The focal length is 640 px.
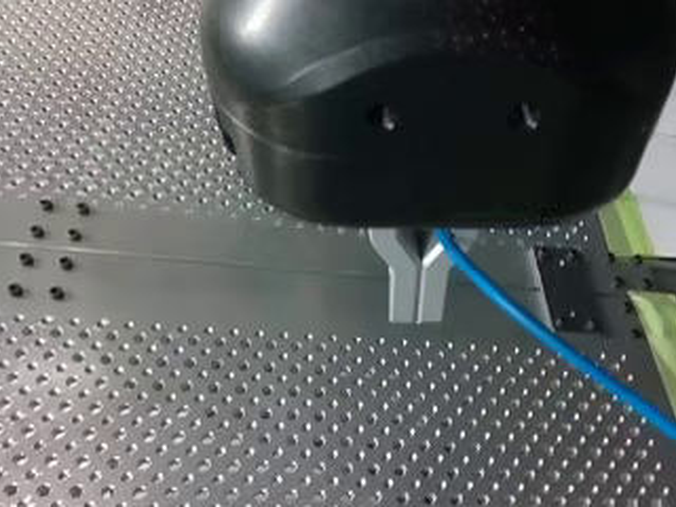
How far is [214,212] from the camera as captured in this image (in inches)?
23.44

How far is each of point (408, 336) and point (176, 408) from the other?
0.638 ft

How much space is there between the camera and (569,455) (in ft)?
1.625

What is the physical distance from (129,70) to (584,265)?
0.511m

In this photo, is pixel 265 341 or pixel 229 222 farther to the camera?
pixel 229 222

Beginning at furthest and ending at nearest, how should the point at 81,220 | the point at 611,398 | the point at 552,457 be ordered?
the point at 81,220, the point at 611,398, the point at 552,457

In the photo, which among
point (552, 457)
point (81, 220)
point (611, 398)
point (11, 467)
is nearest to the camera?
point (11, 467)

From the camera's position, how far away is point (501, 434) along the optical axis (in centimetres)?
49.4

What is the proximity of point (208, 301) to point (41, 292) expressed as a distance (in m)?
0.127

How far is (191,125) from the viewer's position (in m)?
0.664

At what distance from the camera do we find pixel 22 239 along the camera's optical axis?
0.547 metres

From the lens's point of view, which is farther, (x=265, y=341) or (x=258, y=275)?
(x=258, y=275)

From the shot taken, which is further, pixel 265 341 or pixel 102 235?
pixel 102 235

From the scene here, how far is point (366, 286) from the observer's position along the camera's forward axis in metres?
0.567

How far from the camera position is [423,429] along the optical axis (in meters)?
0.488

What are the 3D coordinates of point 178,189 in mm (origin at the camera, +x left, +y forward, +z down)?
(148, 608, -60)

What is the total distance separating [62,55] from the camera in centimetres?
70.0

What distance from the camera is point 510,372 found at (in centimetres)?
53.0

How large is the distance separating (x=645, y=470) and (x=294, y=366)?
0.947 ft

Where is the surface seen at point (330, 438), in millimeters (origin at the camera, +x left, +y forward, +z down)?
(5, 473, 137)

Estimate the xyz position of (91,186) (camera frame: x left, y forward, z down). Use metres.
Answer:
(0.221, 0.594, -0.060)

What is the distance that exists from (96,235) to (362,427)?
0.279 meters

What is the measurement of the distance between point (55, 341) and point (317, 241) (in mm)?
229
